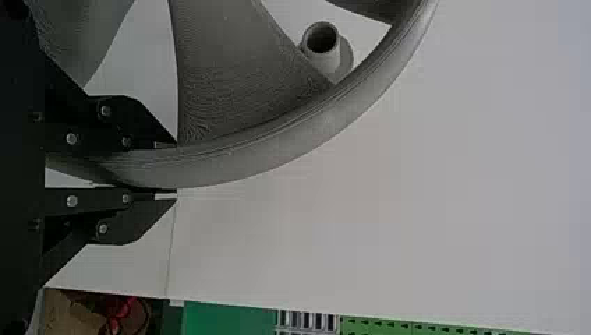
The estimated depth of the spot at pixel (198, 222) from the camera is 15.8 in.
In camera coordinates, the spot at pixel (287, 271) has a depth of 14.8 in.
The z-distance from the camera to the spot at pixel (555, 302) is 13.2 in.
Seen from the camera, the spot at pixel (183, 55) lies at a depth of 5.6 in.
